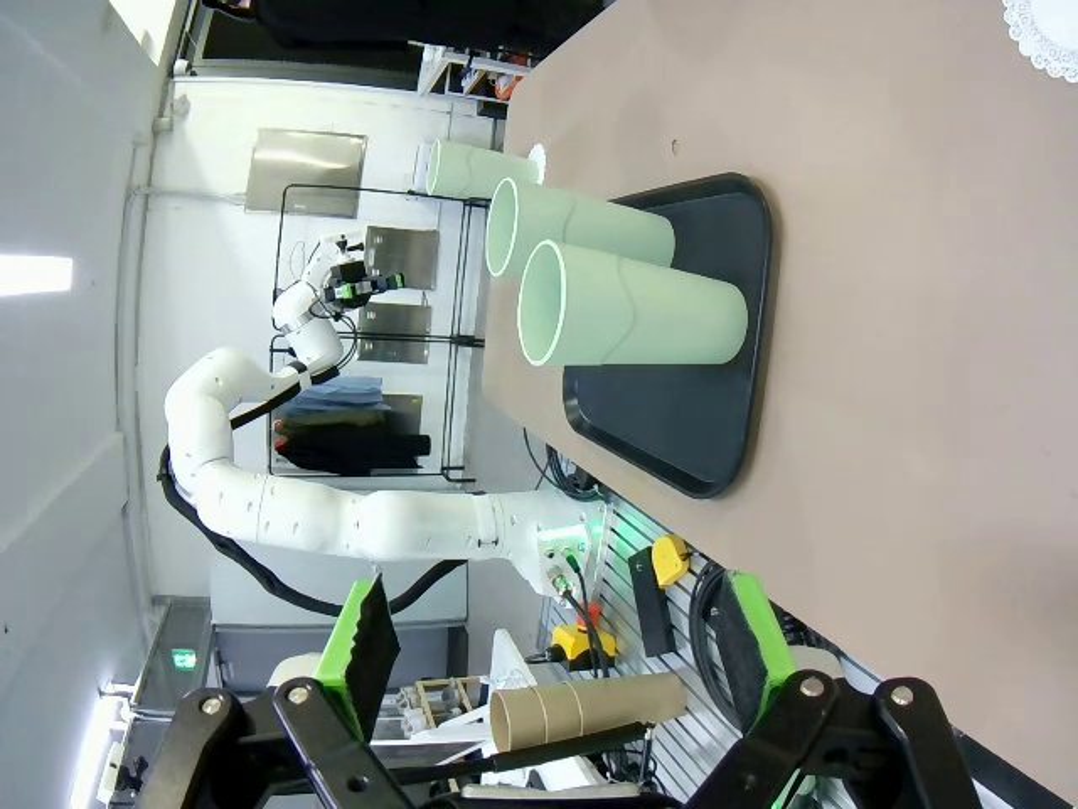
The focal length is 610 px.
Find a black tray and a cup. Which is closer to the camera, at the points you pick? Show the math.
Black tray: pixel (676, 420), depth: about 53.6 cm
Cup: pixel (593, 307), depth: about 38.5 cm
Depths: 38.5 < 53.6
Closer to the camera: cup
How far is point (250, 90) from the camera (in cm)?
353.9
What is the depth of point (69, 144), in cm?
215.2
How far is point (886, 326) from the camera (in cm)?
32.3
